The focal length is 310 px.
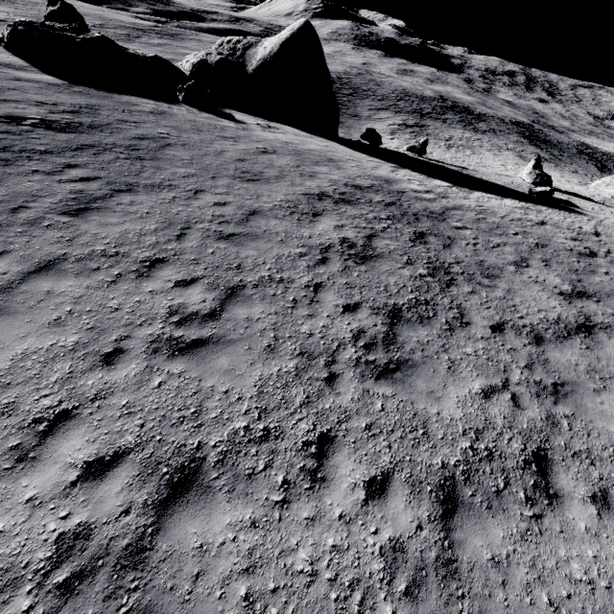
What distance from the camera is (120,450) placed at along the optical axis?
4547 millimetres

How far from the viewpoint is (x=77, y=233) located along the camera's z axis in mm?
7836

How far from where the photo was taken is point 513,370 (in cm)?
734

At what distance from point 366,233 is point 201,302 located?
6446mm

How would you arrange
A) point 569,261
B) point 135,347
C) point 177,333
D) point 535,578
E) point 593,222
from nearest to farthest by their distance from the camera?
point 535,578
point 135,347
point 177,333
point 569,261
point 593,222

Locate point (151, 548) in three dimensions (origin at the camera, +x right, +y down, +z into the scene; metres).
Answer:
(-1.94, 3.01, 3.83)

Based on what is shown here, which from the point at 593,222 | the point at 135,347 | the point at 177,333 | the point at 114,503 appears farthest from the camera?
the point at 593,222

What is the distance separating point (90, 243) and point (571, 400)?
39.5 ft

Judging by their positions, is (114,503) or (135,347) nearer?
(114,503)

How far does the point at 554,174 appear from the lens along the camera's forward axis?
1613 inches

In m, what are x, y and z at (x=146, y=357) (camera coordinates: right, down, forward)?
(-3.00, 0.94, 5.74)

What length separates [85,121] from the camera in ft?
41.8

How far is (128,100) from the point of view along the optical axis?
16.0 metres

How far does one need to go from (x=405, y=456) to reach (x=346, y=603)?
2220mm

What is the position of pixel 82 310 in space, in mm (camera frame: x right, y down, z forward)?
(-4546, 68, 6230)

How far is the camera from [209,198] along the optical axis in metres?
10.4

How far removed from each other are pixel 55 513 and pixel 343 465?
395 cm

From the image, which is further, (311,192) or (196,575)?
(311,192)

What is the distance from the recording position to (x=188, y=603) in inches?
139

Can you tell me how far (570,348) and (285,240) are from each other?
8.53m

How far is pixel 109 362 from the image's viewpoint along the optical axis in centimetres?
553

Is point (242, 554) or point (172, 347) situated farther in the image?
point (172, 347)

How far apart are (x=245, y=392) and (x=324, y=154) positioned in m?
15.2
